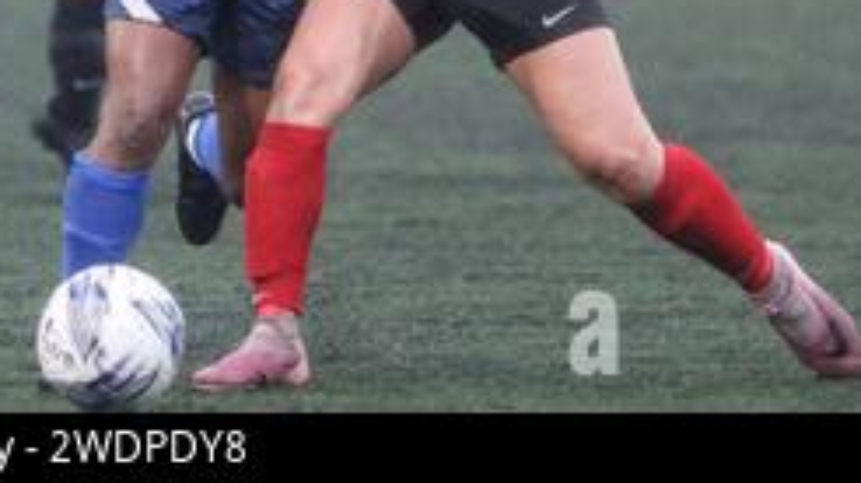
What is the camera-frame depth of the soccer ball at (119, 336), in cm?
1211.7
